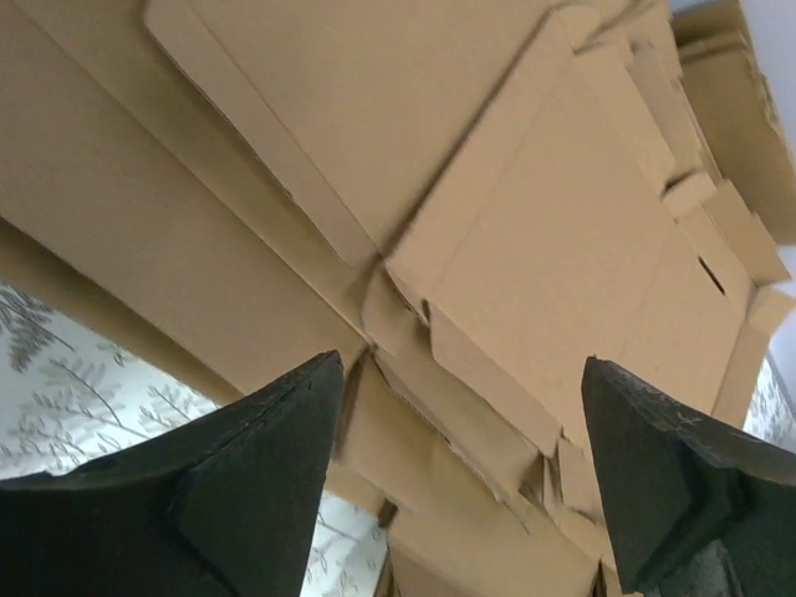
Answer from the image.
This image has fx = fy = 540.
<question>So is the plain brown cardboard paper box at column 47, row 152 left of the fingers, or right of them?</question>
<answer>Left</answer>
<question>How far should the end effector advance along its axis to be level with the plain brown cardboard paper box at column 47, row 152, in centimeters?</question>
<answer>Around 5.5 cm</answer>
